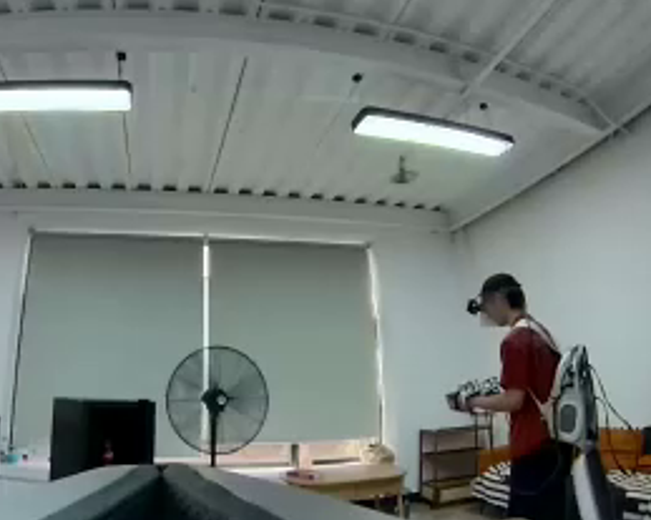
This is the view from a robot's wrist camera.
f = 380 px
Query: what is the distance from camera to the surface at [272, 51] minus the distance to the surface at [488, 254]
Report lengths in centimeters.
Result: about -229 cm
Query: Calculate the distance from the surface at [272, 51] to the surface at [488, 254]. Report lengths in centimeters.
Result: about 311 cm
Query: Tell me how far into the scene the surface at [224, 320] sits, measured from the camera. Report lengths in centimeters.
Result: about 338 cm
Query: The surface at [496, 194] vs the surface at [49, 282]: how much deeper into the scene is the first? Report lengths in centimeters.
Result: about 102 cm
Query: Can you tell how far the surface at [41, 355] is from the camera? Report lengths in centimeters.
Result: about 257 cm
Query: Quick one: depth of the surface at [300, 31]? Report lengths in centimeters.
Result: about 185 cm
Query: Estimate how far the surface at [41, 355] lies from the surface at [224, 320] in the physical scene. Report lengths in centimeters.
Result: about 172 cm
